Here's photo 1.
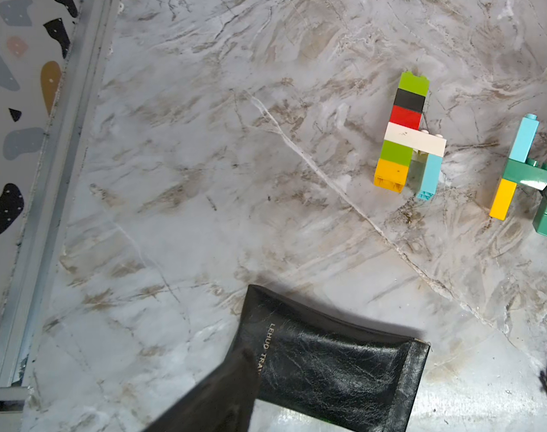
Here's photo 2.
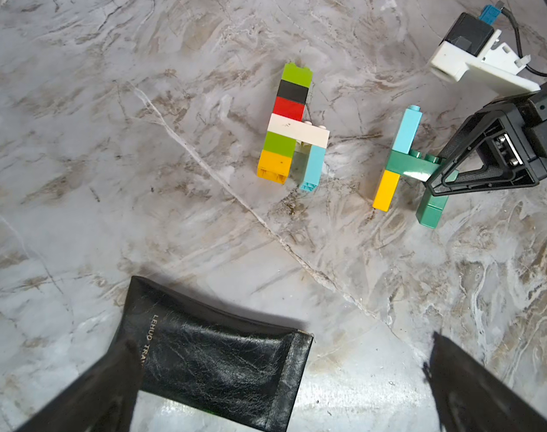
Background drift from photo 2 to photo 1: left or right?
right

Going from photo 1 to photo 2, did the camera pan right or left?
right

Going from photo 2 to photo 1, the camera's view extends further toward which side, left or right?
left

